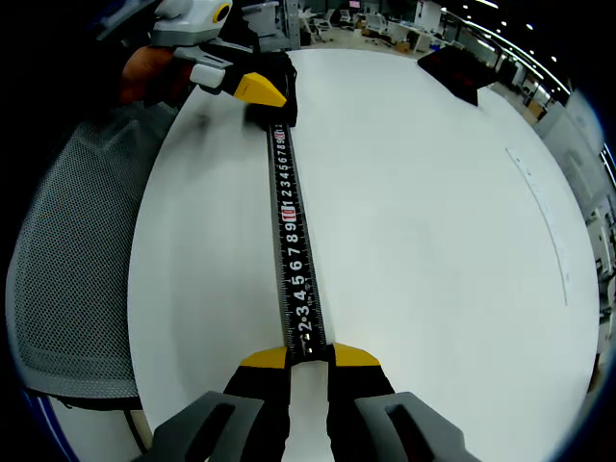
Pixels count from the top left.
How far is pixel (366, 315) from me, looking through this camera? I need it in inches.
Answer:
5.1 inches
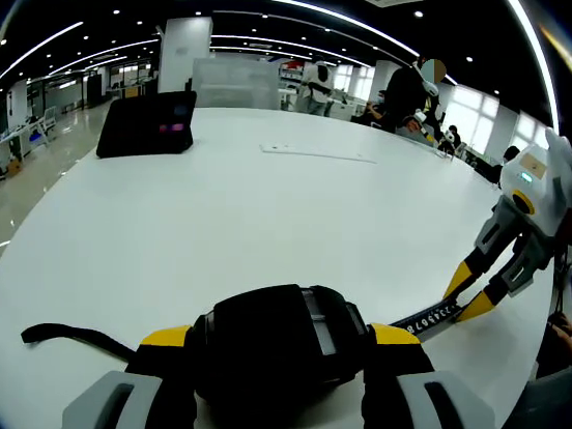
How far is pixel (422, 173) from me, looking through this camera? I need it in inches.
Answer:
23.5 inches
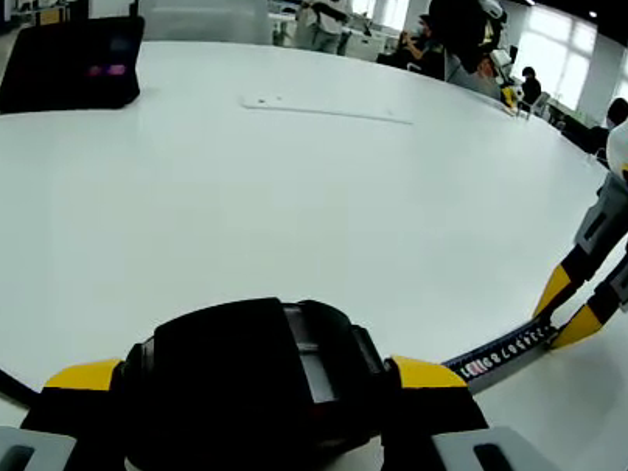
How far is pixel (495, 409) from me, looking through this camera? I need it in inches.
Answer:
6.4 inches
